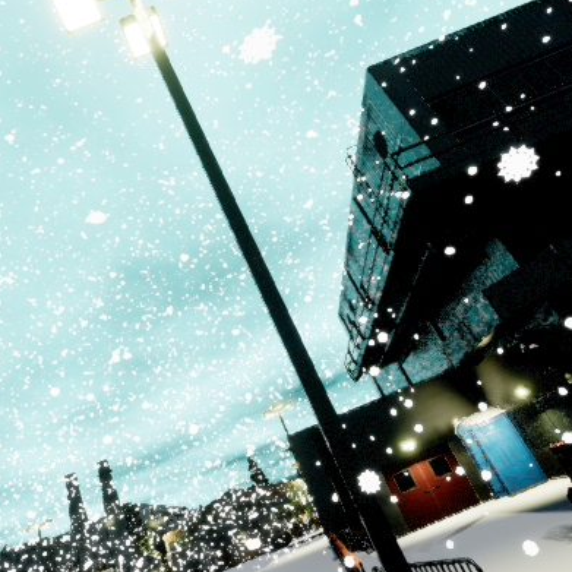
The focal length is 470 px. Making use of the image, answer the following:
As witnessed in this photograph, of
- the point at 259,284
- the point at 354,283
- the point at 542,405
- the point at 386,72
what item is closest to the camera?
the point at 259,284

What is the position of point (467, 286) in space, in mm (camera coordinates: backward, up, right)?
(-18232, -28, 6565)

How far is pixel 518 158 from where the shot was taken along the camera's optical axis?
176cm

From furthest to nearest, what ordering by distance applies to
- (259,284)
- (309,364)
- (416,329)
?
(416,329) > (259,284) > (309,364)

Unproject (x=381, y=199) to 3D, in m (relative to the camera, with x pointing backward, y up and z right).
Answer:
(-22.59, 3.99, 4.28)

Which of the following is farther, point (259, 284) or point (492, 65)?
point (492, 65)

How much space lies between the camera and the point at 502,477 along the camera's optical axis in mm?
17580

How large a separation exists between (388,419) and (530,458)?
5.18m

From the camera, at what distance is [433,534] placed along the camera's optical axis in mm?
15664

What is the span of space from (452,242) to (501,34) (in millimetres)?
8566

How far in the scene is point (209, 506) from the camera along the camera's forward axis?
7415cm

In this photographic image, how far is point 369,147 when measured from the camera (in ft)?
70.5

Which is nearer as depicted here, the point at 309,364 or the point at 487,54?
the point at 309,364

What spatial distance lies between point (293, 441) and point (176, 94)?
55.3ft

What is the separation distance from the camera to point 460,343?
17.3 m

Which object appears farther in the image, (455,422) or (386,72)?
(455,422)

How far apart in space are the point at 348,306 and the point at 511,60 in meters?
20.9

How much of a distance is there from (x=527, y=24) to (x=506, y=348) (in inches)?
482

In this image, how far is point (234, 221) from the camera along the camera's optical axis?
5.22m

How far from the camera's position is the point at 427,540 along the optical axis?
1488cm

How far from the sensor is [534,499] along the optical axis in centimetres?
1458

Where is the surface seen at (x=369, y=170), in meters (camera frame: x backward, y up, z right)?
(-22.52, 5.35, 3.73)

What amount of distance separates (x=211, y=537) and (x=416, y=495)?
6358cm
